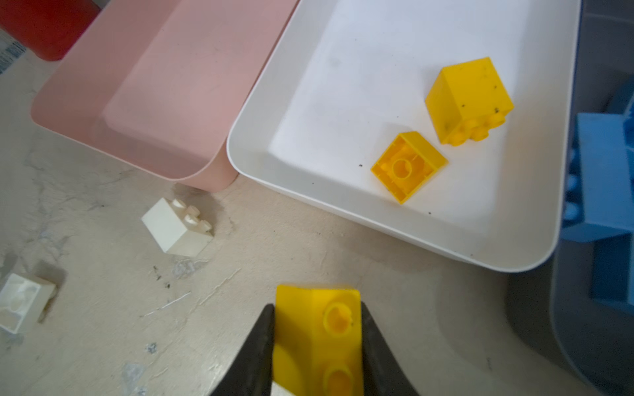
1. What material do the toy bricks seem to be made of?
The toy bricks seem to be made of plastic.
2. what is distance of the yellow lego at column 319, row 342 to the camera
(Unit: millimeters) Number only.
71
3. How much extra depth does the white tray at column 342, row 68 have over the point at column 438, row 119 in millimeters? Number only.
37
4. From where this photo was taken, how far away is the point at column 214, row 383 in millimeters? Number only.
142
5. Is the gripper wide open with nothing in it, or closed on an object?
The gripper is closed on an object.
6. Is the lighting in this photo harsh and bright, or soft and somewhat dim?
Soft and somewhat dim
